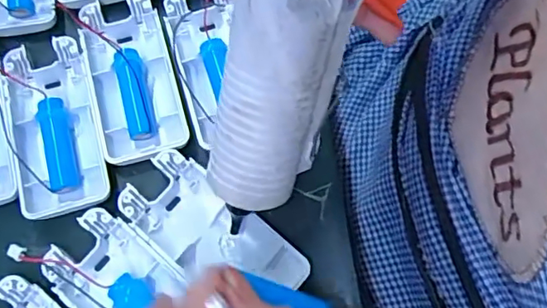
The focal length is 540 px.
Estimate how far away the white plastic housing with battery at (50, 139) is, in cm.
28.4
